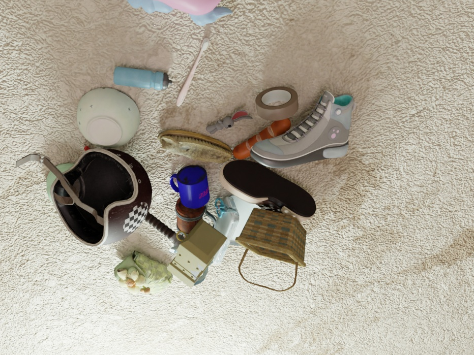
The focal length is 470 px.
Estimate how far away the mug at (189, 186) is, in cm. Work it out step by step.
Edge pixels: (192, 165), (192, 208)
Actual size parallel to the image plane ≈ 11.6 cm
Apparent size = 208 - 165 = 43 px
Distance from the camera = focal length × actual size / apparent size = 470 × 11.6 / 43 = 126.8 cm
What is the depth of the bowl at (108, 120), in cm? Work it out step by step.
Edge pixels: (76, 117), (140, 117)
Actual size parallel to the image plane ≈ 15.2 cm
Apparent size = 140 - 76 = 64 px
Distance from the camera = focal length × actual size / apparent size = 470 × 15.2 / 64 = 111.6 cm
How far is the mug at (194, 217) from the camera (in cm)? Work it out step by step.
Edge pixels: (179, 198), (179, 238)
Actual size parallel to the image plane ≈ 11.2 cm
Apparent size = 238 - 198 = 40 px
Distance from the camera = focal length × actual size / apparent size = 470 × 11.2 / 40 = 131.6 cm
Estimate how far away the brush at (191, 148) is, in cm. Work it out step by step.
Edge pixels: (158, 136), (233, 156)
Actual size parallel to the image plane ≈ 19.4 cm
Apparent size = √((233 - 158)² + (156 - 136)²) = 78 px
Distance from the camera = focal length × actual size / apparent size = 470 × 19.4 / 78 = 116.9 cm
